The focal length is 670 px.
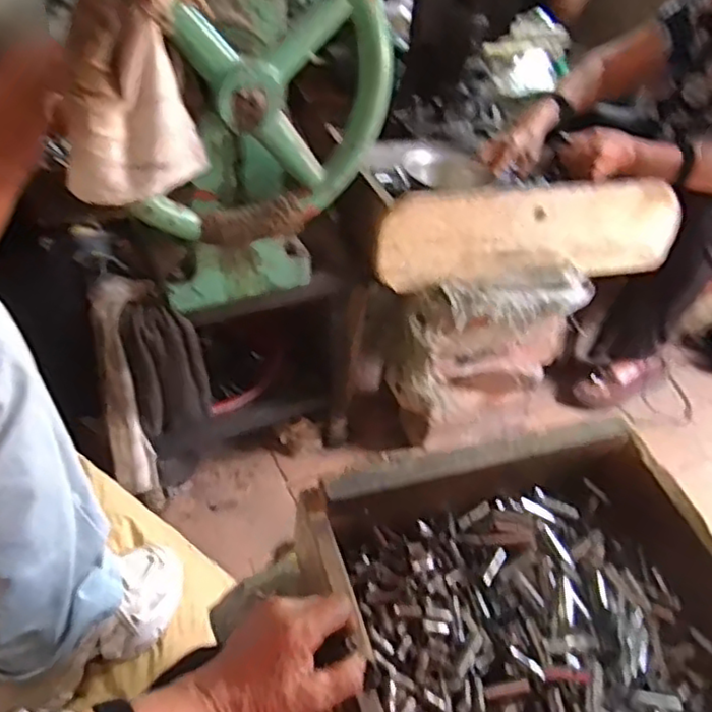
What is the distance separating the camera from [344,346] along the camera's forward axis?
1.20 metres

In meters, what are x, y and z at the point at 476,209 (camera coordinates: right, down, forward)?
(0.174, -0.213, 0.990)

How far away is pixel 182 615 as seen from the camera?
32.43 inches

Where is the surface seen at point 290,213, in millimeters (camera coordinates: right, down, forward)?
(-82, -178, 841)

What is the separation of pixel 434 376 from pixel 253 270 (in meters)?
0.36

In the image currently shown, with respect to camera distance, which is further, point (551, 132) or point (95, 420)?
point (551, 132)

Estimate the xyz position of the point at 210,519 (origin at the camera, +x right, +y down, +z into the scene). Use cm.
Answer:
(-24.7, 27.6, 110.7)

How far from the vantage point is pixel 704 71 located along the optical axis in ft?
4.24

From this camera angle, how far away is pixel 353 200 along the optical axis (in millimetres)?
1282

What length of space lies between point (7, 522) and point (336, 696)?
0.29 m

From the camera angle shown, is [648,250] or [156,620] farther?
[648,250]

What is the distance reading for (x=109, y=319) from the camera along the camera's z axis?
881 millimetres

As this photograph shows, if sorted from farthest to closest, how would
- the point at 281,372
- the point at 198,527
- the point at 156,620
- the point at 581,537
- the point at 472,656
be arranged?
the point at 281,372 → the point at 198,527 → the point at 156,620 → the point at 581,537 → the point at 472,656

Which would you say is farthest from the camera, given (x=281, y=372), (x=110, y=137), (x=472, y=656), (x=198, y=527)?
(x=281, y=372)

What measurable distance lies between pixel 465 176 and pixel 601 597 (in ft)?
2.42

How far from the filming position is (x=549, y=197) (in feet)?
3.33

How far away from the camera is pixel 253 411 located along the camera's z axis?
118.6 cm

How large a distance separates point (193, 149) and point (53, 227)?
1.437 feet

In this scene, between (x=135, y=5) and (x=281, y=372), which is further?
(x=281, y=372)

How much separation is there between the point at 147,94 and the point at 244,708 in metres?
0.56

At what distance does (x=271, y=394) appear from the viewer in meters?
1.19

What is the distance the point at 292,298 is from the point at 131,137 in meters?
0.35

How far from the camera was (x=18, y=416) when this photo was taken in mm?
499
